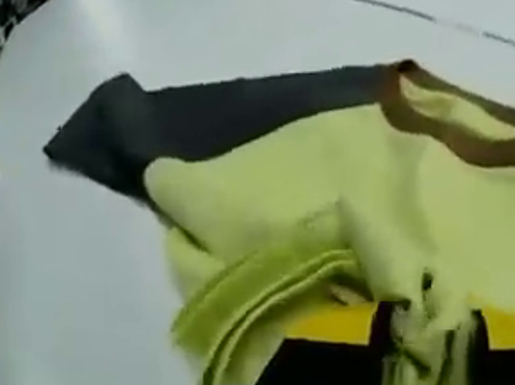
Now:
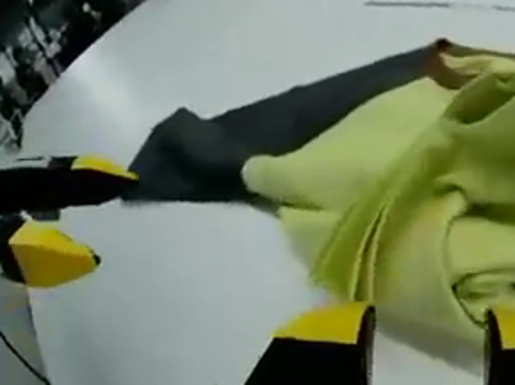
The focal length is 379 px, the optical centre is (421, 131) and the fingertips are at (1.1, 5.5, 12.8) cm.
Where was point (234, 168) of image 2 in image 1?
[143, 163]
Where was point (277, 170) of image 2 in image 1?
[176, 183]
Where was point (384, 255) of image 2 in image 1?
[245, 344]
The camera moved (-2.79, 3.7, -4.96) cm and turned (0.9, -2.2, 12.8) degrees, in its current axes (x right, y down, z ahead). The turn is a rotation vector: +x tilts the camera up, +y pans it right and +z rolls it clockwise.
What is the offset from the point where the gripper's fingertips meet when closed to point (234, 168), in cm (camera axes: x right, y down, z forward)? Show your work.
Match in image 1: (143, 163)
Lens distortion: too large to triangulate
Depth ≈ 27.3 cm
Right of the camera ≈ -14.8 cm
Down from the camera ≈ 2.9 cm
From the fingertips = (right, down, depth) - fingertips = (-14.8, 2.9, 27.3) - (1.1, 5.5, 12.8) = (-15.9, -2.6, 14.5) cm
Between the fingers? no
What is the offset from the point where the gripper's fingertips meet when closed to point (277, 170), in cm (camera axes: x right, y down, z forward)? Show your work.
Match in image 1: (176, 183)
Lens distortion: too large to triangulate
Depth ≈ 24.9 cm
Right of the camera ≈ -10.1 cm
Down from the camera ≈ 2.7 cm
From the fingertips = (right, down, depth) - fingertips = (-10.1, 2.7, 24.9) - (1.1, 5.5, 12.8) = (-11.2, -2.8, 12.1) cm
Between the fingers? no
